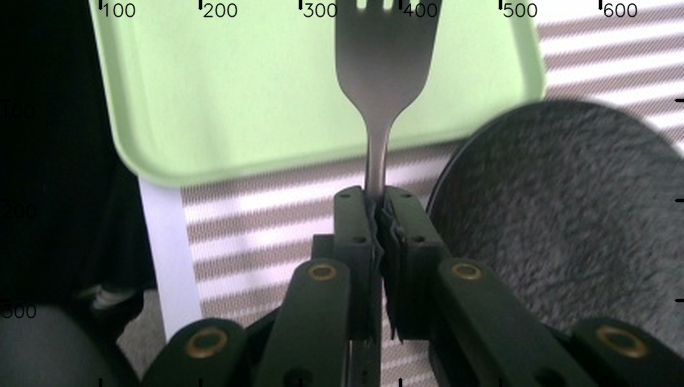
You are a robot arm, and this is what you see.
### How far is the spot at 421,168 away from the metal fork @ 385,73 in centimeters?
13.1

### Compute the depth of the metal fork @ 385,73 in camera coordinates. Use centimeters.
10.4

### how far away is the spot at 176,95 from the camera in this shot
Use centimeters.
20.6

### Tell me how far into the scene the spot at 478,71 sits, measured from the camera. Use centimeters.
23.6

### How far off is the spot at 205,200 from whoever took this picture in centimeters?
20.5

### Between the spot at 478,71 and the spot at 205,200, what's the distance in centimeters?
19.5

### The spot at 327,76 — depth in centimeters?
22.0

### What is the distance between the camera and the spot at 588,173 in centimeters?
23.1

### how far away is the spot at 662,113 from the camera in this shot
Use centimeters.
25.6

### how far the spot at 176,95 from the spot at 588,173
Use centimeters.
26.6

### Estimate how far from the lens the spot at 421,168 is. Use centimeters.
22.8

